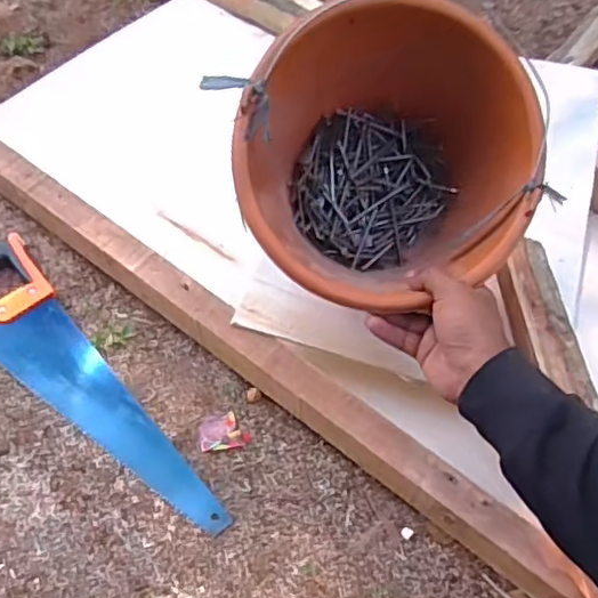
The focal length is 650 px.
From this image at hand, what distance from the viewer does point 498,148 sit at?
0.582 m

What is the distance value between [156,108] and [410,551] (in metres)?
0.673

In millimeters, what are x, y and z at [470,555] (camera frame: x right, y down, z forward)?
(165, 246, 591)

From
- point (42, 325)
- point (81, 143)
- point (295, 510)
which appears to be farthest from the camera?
point (81, 143)

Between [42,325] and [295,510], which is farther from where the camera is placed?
[42,325]

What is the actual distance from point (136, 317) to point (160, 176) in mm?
212

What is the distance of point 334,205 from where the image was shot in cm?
65.4

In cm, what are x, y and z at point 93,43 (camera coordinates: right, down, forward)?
(-30.2, -36.7, 102.0)

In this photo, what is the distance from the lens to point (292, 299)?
686mm

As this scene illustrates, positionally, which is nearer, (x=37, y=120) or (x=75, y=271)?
(x=75, y=271)

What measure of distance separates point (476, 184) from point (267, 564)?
407 mm

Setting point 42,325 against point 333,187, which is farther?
point 42,325

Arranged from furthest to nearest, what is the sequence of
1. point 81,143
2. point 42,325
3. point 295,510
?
1. point 81,143
2. point 42,325
3. point 295,510

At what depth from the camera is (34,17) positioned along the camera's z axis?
1043 mm

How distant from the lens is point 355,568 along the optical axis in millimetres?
583

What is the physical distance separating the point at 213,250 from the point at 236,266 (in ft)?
0.131

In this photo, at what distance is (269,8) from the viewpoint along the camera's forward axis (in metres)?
0.979

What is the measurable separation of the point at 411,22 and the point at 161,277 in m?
0.340

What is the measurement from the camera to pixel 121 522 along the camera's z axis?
61.4 cm

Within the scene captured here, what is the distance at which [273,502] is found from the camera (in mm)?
623

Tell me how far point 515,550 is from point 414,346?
0.199 m

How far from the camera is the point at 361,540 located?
601 millimetres

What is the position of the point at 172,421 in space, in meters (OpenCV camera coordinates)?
(-0.132, 0.131, 0.674)
